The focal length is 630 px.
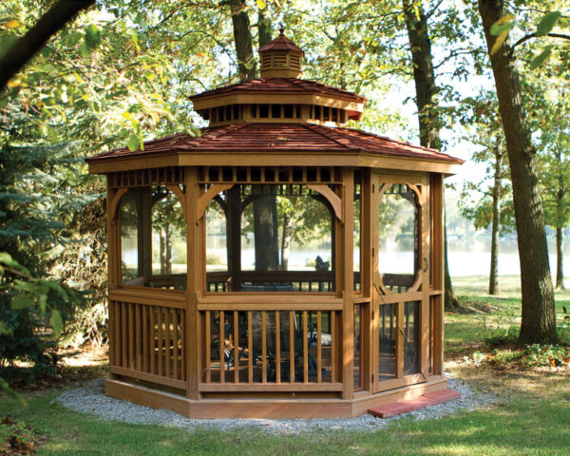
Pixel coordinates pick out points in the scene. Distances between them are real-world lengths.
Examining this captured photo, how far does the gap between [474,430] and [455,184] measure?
1624 centimetres

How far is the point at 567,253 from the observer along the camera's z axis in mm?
50938

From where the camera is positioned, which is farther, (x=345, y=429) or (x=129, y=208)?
(x=129, y=208)

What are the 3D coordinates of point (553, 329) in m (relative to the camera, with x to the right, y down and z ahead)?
(3.65, 1.38, 8.63)

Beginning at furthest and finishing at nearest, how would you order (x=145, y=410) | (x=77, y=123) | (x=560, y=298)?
(x=560, y=298) > (x=77, y=123) > (x=145, y=410)

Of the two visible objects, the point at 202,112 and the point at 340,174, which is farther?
the point at 202,112

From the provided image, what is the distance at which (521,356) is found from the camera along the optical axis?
8367mm

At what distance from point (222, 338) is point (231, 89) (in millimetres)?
2686

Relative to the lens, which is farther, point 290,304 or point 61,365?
point 61,365

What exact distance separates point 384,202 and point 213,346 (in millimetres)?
11769

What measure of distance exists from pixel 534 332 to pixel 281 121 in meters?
4.61

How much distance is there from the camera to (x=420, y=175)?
686 cm

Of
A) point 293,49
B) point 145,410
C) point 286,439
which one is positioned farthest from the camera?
point 293,49

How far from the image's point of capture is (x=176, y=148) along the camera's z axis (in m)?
5.91

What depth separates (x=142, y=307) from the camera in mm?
6777

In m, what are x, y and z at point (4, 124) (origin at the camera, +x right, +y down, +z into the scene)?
(-3.40, -1.25, 7.68)

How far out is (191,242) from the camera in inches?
243

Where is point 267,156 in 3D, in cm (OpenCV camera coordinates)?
(-16, -67, 595)

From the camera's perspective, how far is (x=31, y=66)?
4.31 m

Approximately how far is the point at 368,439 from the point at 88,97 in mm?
3654

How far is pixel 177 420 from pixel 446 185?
52.8 ft

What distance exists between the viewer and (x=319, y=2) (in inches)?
738

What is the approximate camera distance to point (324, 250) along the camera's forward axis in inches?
974
